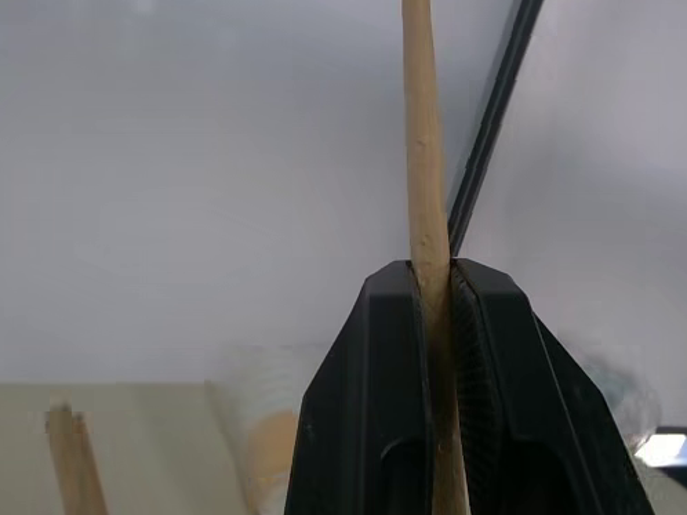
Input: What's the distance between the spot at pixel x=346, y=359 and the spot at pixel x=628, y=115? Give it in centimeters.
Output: It's about 82 cm.
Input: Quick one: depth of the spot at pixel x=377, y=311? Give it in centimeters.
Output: Approximately 7 cm.
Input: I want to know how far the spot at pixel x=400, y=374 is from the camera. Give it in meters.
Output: Approximately 0.06 m.
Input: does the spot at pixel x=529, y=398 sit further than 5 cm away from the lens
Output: yep
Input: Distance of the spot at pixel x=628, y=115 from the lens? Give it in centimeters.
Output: About 75 cm.
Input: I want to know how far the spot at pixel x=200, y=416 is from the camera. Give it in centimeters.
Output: Looks like 52 cm.
